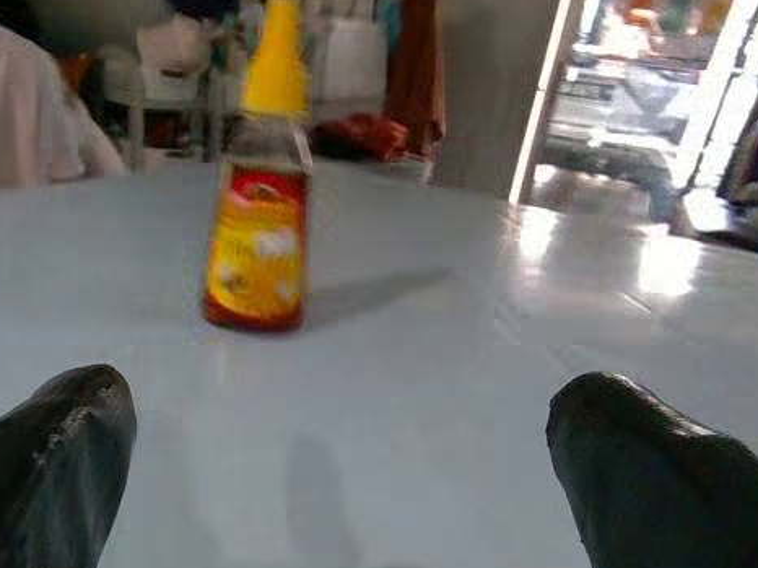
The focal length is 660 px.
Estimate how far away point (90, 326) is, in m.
0.349
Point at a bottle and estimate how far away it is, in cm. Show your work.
Pixel: (256, 282)
Opposite edges: (225, 160), (309, 166)
Size in the image = √((309 - 225)² + (166 - 160)²) = 84 px
Physical size ≈ 4.3 cm
Depth = focal length · physical size / size in the image = 660 · 4.3 / 84 = 33.8 cm
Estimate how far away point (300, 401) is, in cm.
29.5
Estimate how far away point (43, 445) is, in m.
0.074
